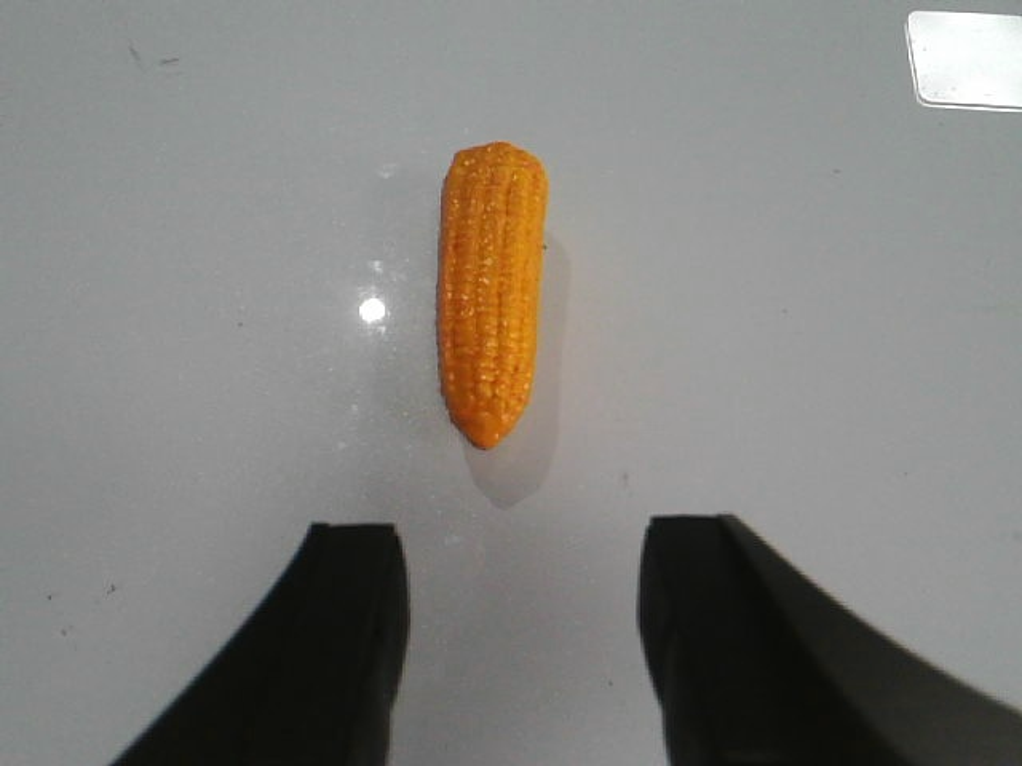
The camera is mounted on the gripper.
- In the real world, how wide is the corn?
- 4.1 cm
